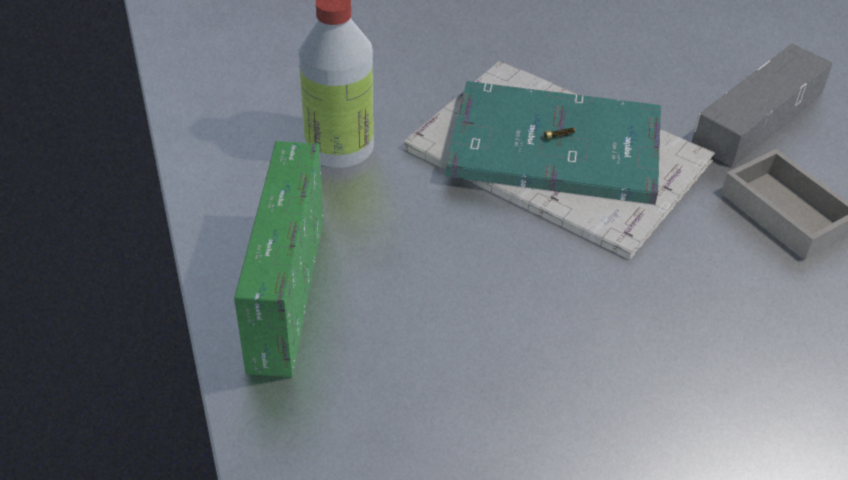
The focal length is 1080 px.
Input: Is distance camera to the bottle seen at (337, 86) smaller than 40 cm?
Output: No.
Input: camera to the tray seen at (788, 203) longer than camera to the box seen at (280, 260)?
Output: Yes.
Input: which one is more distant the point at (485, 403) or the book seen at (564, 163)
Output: book seen at (564, 163)
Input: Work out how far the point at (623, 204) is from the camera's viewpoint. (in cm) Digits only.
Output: 95.4
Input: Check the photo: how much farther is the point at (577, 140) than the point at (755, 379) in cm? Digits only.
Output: 16.6
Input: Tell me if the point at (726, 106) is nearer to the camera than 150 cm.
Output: Yes.
